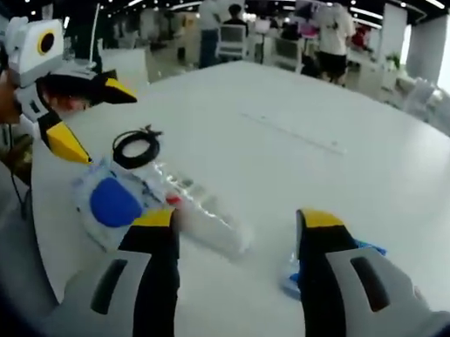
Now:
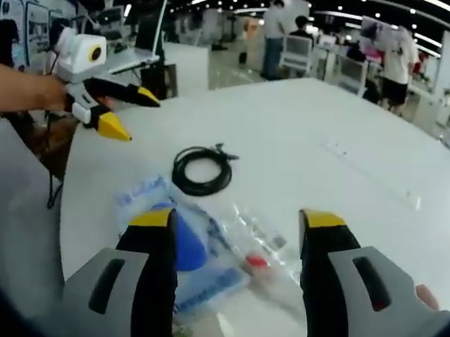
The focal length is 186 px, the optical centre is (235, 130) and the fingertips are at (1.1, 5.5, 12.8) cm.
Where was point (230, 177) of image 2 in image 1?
[159, 149]
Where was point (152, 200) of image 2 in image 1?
[99, 177]
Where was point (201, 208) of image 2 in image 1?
[135, 175]
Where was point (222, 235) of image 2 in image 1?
[152, 192]
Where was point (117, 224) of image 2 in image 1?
[75, 204]
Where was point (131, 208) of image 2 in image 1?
[84, 188]
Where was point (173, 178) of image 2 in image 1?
[114, 158]
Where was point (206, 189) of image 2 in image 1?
[139, 161]
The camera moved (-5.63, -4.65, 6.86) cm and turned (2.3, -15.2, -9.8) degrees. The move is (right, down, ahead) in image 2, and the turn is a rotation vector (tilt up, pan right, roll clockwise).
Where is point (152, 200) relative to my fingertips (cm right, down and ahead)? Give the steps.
In image 1: (99, 177)
Lens distortion: too large to triangulate
Depth by eye ≈ 24.7 cm
Right of the camera ≈ -12.7 cm
Down from the camera ≈ 10.7 cm
From the fingertips = (right, down, depth) - fingertips = (-12.7, 10.7, 24.7) - (1.1, 5.5, 12.8) = (-13.8, 5.2, 11.9) cm
Between the fingers? no
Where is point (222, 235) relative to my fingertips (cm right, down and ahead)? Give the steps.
In image 1: (152, 192)
Lens distortion: too large to triangulate
Depth by eye ≈ 21.3 cm
Right of the camera ≈ -1.7 cm
Down from the camera ≈ 13.6 cm
From the fingertips = (right, down, depth) - fingertips = (-1.7, 13.6, 21.3) - (1.1, 5.5, 12.8) = (-2.8, 8.1, 8.5) cm
Between the fingers? no
